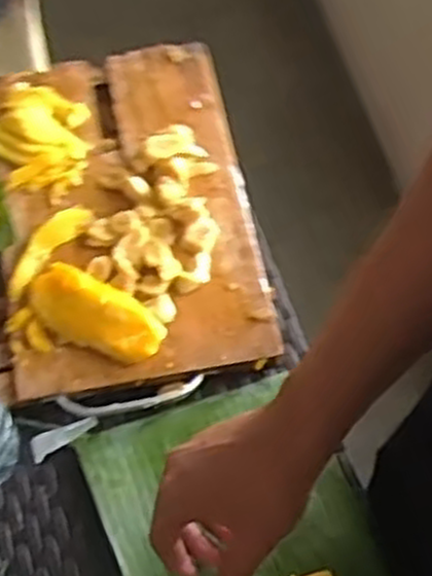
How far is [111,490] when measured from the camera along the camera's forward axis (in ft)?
1.865

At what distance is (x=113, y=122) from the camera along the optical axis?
2.503ft

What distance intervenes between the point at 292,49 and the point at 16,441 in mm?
1615

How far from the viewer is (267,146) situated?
1986mm

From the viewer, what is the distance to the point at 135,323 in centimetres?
61.6

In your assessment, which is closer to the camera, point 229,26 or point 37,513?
point 37,513

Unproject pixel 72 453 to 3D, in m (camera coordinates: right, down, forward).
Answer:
(-0.105, 0.121, 0.593)

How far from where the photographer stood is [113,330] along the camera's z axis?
2.016 ft

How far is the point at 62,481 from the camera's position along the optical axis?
1.909 ft

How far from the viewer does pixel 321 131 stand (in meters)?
2.035

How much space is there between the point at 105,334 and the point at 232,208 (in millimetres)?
158

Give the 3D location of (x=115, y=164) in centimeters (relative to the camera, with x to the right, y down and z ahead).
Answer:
(-8.4, -10.1, 71.0)

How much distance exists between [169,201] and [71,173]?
3.42 inches

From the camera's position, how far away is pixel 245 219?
687 mm

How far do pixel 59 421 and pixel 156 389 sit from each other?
0.249 feet

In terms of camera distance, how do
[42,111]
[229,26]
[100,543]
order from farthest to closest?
[229,26] → [42,111] → [100,543]

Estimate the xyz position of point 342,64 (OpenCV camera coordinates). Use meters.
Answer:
(0.295, -0.517, 2.050)

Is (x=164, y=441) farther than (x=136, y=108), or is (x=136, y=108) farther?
(x=136, y=108)

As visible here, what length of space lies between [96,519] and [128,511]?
0.030 meters

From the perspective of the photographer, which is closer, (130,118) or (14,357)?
(14,357)

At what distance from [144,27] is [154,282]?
1.396 metres

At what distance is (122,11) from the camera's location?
189.6 cm

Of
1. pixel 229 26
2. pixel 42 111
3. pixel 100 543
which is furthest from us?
pixel 229 26
